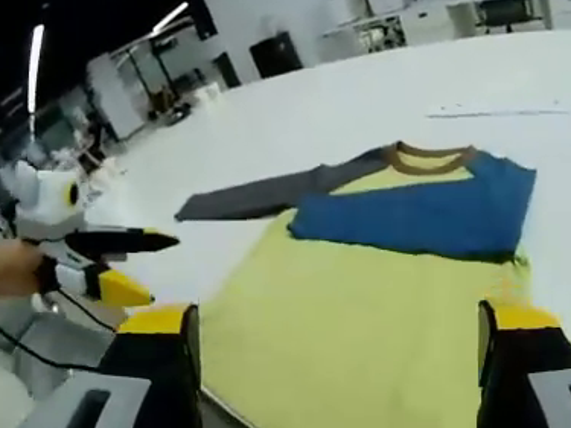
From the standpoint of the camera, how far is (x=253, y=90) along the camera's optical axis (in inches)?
57.24

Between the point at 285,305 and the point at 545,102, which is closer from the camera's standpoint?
the point at 285,305

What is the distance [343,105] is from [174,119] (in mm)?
1206

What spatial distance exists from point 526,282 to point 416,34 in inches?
94.81

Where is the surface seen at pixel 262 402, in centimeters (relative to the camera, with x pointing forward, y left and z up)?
(27.2, 2.8, -18.2)

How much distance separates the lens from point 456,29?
1891mm

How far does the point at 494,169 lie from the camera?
1.166 feet

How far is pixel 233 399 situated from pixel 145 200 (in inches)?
28.23

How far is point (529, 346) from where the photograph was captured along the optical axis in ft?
0.216

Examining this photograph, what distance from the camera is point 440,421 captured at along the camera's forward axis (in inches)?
7.30

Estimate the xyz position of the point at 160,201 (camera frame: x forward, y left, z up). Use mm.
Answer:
(803, 328, 23)

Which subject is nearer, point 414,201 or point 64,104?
point 414,201

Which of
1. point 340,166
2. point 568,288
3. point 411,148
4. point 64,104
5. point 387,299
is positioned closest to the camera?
point 568,288

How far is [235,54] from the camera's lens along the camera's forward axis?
323.0 cm

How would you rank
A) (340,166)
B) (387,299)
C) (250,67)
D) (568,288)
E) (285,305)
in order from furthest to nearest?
1. (250,67)
2. (340,166)
3. (285,305)
4. (387,299)
5. (568,288)

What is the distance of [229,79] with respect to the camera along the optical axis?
12.028ft

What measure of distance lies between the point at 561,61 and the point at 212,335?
2.873ft

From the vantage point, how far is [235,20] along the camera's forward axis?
2926mm

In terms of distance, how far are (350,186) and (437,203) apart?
5.86 inches

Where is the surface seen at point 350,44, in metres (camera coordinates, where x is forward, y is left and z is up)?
(3.130, -0.678, 1.842)

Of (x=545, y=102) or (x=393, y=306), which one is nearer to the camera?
(x=393, y=306)

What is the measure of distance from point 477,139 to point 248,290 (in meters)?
0.404

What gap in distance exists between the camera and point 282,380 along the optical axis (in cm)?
28.4
